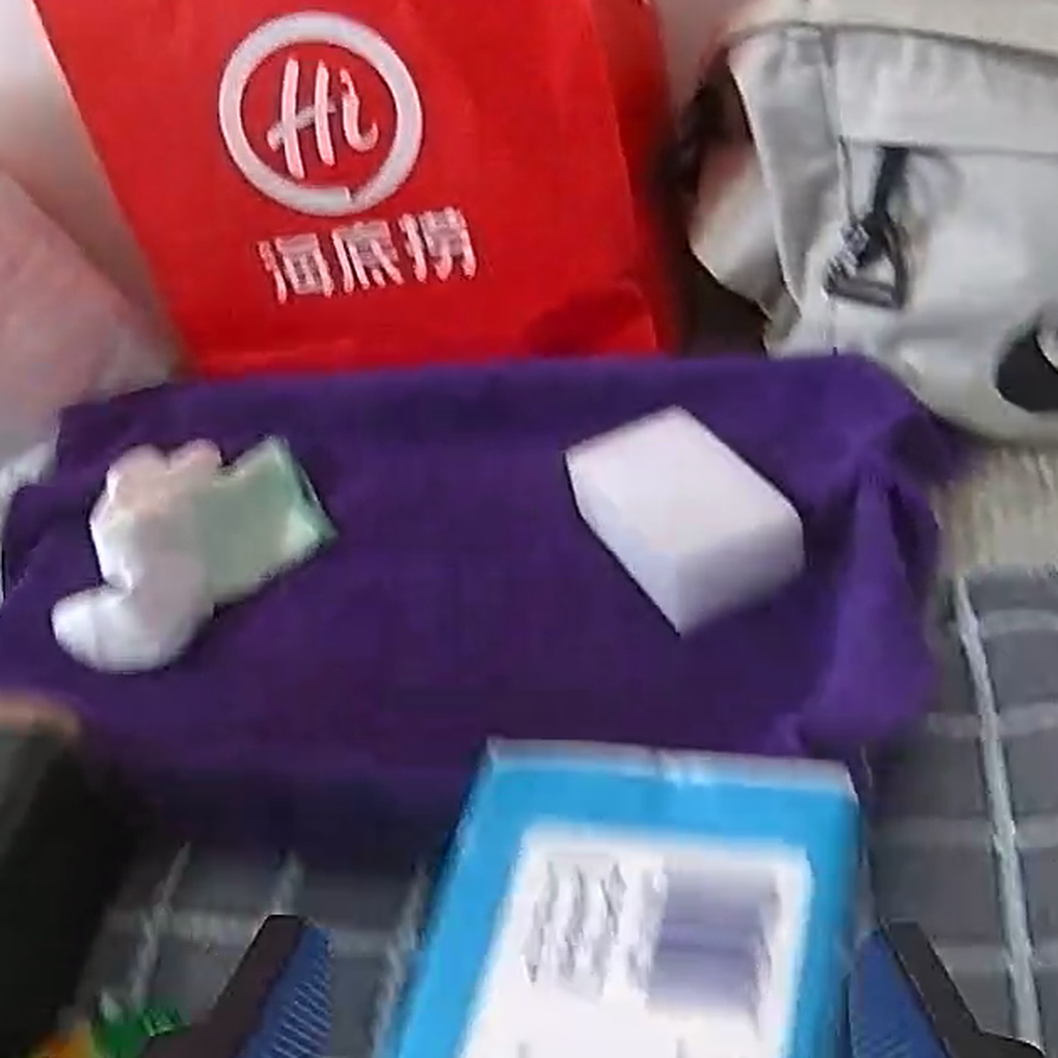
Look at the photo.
Is the white sponge @ (674, 504) more than 4.1 centimetres wide, edge to edge? Yes or no?
Yes
Tell me how far into the scene the purple towel @ (329, 716) sits, measured from the camera. Answer in cm. Just the number.
34.5
What's the depth of the red bag @ (358, 54) in this frame (cm)? Just the number.
33.0
So how far away from us is the white sponge @ (674, 504) in this picture (cm)? Just the number.
34.6
